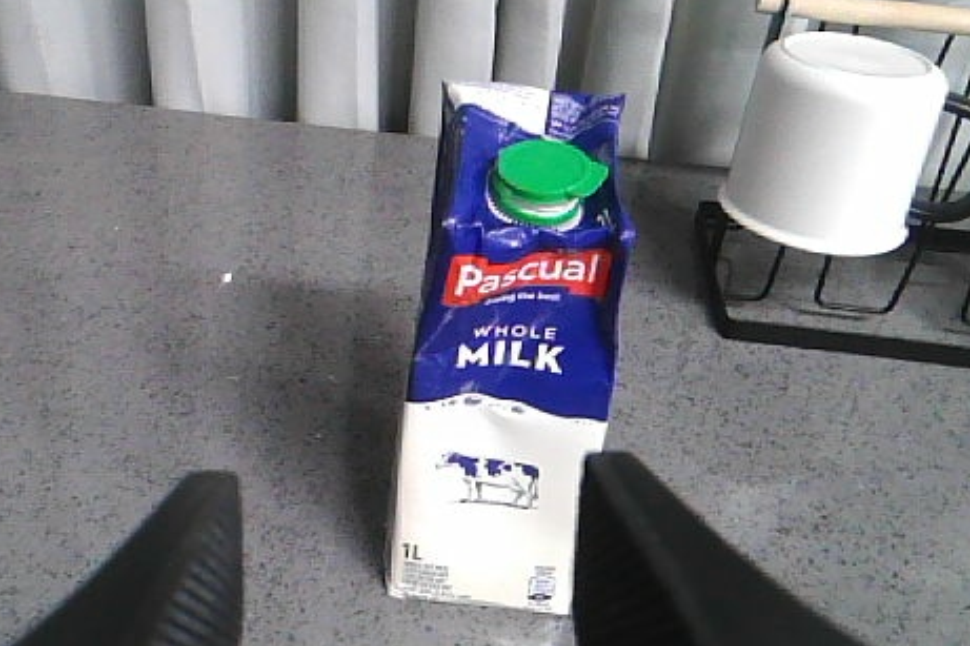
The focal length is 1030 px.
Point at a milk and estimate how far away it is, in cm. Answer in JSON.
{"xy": [506, 379], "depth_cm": 35.8}
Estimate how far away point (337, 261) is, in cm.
61.6
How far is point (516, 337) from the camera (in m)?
0.35
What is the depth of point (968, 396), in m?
0.56
